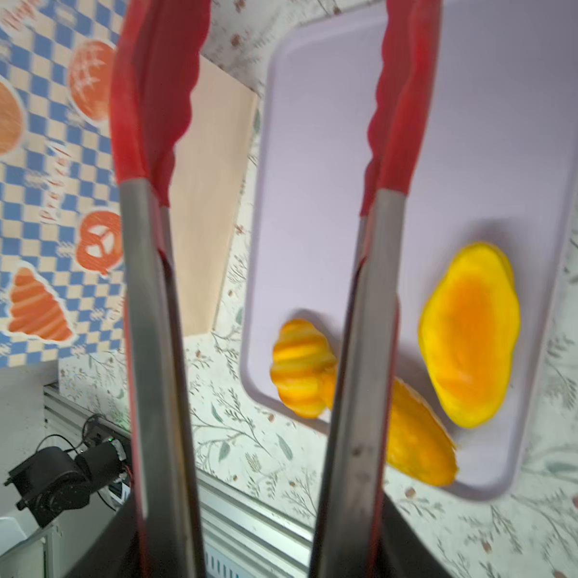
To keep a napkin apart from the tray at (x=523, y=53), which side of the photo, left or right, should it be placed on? left
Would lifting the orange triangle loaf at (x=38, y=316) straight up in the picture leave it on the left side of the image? yes
